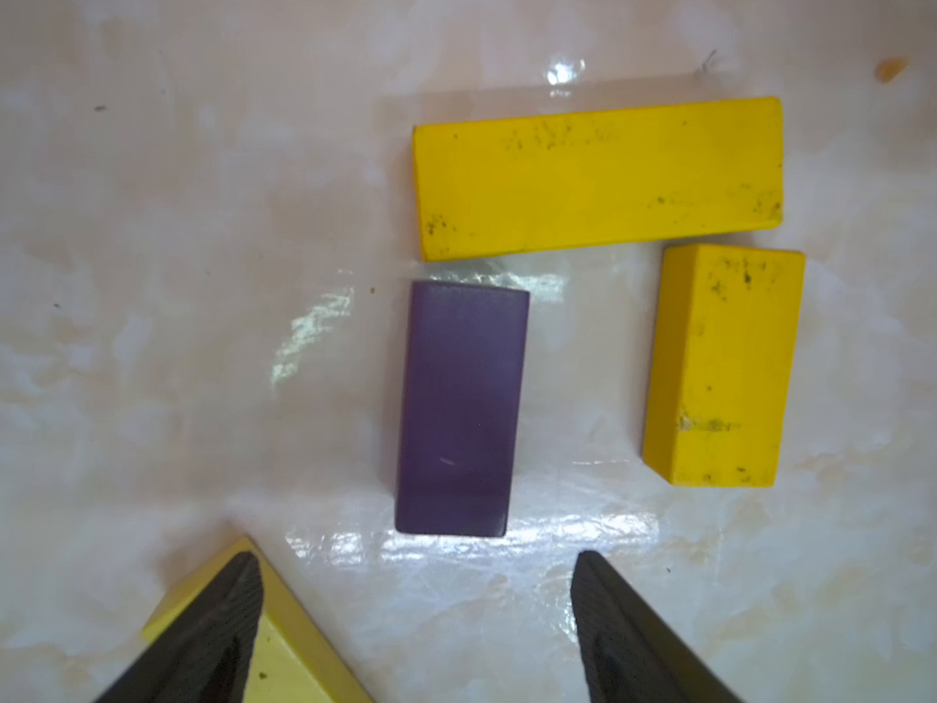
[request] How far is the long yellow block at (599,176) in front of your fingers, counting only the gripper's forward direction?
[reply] Around 4.6 centimeters forward.
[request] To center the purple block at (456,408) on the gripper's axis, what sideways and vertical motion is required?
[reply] The in-plane displacement from the gripper axis to the purple block at (456,408) amounts to 0.8 centimeters right and 2.2 centimeters up.
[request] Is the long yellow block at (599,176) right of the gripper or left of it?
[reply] For the long yellow block at (599,176), it's right.
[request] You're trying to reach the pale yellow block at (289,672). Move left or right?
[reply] Left.
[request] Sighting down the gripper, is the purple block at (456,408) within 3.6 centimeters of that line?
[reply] Yes
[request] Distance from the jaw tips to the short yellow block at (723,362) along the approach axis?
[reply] About 3.4 centimeters along the axis.
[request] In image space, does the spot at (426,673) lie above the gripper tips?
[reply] No.
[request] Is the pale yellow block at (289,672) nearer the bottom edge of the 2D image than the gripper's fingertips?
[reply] Yes.
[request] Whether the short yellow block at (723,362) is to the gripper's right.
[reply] Yes
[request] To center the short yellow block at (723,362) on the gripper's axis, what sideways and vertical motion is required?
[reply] It's 7.7 centimeters right and 2.9 centimeters up in the gripper's frame.
